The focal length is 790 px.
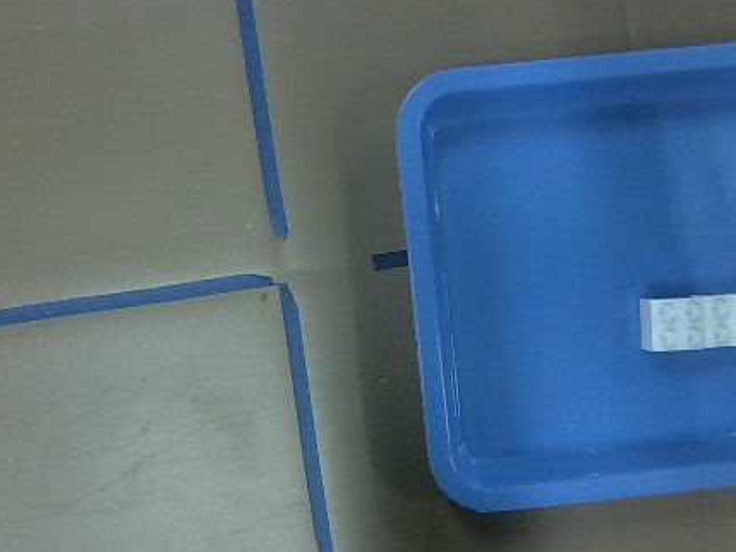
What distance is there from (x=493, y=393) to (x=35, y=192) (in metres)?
0.316

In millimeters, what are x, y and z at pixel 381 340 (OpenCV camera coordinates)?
(9, 41, 506)

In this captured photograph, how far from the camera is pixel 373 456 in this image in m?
0.506

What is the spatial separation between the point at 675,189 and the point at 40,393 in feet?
1.392

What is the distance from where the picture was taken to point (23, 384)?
501 mm

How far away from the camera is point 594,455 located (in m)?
0.503

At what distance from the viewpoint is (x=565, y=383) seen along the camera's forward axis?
19.95 inches

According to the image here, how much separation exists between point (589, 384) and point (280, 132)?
25.5 centimetres

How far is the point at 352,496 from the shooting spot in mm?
506

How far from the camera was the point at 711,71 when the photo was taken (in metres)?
0.484

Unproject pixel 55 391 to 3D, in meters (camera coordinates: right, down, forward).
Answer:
(-0.197, 0.073, 0.502)

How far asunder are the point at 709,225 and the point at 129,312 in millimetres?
374

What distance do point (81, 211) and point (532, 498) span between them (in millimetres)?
331

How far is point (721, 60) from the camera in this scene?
478 millimetres

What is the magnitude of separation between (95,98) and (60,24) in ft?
0.166

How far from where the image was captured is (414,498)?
0.506 metres

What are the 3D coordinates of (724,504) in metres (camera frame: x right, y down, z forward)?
(0.232, 0.149, 0.511)

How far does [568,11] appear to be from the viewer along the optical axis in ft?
1.666
